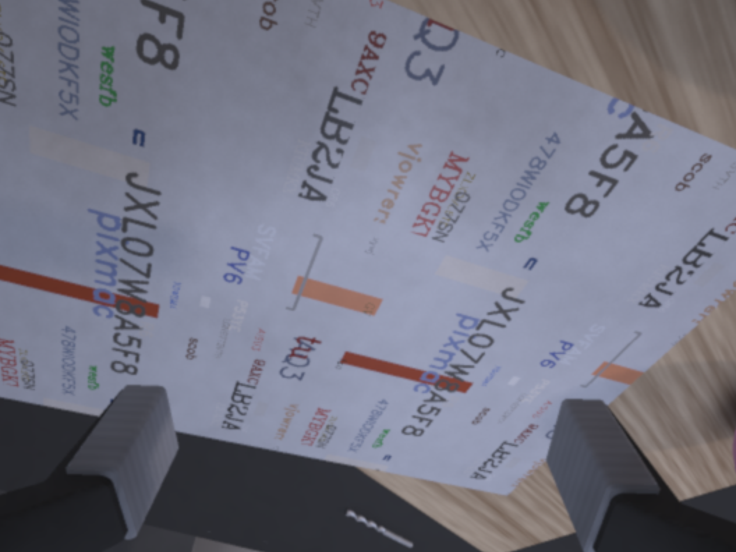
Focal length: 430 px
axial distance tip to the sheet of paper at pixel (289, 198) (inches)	2.4
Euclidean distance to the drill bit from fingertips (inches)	8.7
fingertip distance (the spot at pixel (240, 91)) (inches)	3.7
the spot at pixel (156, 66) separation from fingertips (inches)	4.2
